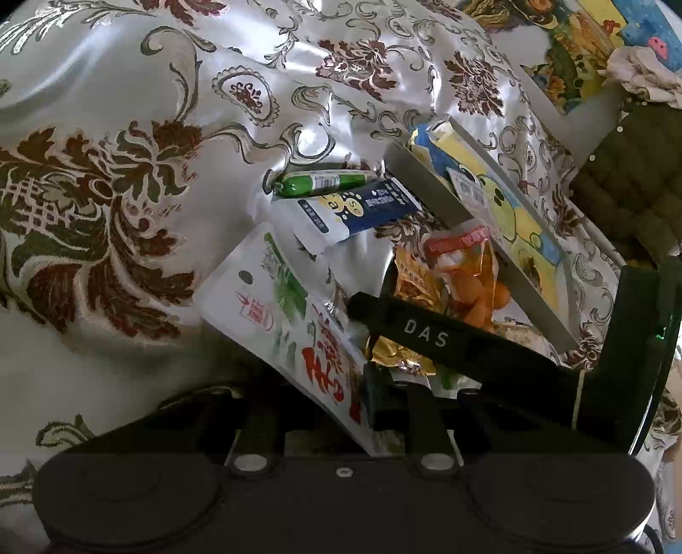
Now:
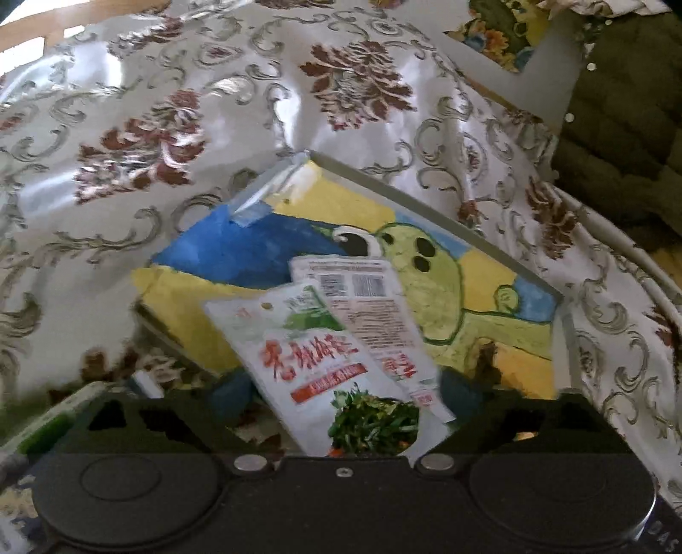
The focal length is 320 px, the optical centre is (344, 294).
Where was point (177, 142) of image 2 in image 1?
[380, 73]
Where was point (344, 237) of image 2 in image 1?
[463, 170]
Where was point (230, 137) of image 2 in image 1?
[406, 87]
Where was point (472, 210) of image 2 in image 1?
[525, 186]
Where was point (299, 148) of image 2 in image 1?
[440, 112]
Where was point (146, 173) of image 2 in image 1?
[358, 81]
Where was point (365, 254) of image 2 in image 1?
[474, 182]
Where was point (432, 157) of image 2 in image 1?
[506, 149]
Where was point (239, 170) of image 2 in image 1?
[411, 109]
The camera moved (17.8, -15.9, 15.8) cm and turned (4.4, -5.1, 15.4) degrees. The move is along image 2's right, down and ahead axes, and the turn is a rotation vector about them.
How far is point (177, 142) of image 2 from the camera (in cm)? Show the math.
Same point in image 1: (380, 73)
Lens distortion: too large to triangulate
Estimated depth ≈ 27.7 cm
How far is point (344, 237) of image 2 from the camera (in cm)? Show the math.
Same point in image 1: (463, 170)
Lens distortion: too large to triangulate
Estimated depth ≈ 30.2 cm
